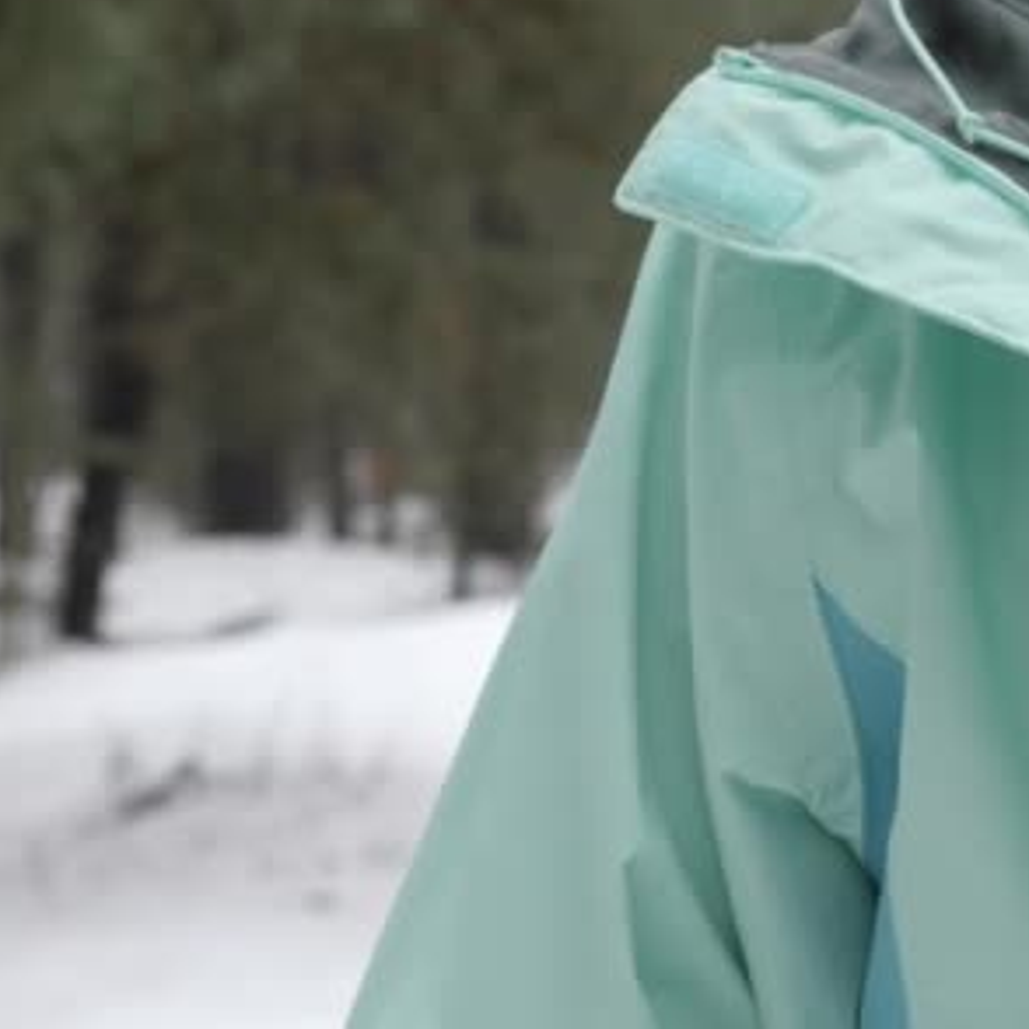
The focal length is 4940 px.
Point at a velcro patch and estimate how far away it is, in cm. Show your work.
Position in the image: (712, 190)
Edges: (628, 173), (803, 211)
Size in pixels = √((803 - 628)² + (211 - 173)²) = 179 px
Real size ≈ 5.5 cm
Depth = focal length · real size / size in pixels = 4940 · 5.5 / 179 = 151.8 cm
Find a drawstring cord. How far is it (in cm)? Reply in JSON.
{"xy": [946, 85], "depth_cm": 152.3}
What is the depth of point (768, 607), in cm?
152.5
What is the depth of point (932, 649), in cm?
147.7
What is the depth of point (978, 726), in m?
1.479
